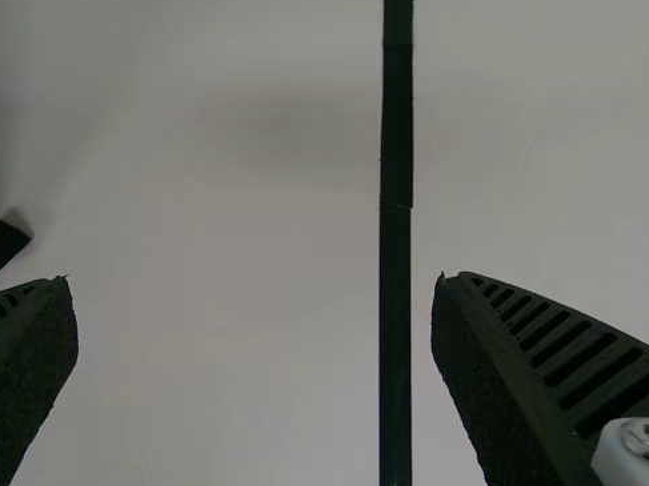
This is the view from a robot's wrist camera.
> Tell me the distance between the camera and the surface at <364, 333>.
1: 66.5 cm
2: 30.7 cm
2
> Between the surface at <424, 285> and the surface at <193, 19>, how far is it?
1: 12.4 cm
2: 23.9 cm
2
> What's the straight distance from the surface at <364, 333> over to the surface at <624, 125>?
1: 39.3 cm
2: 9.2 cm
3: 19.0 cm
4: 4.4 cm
3
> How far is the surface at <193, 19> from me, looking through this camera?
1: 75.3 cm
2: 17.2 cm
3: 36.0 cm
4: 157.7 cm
3
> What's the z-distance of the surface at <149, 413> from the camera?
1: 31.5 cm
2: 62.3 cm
1
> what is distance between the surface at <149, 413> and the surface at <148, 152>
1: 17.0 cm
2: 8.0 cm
1
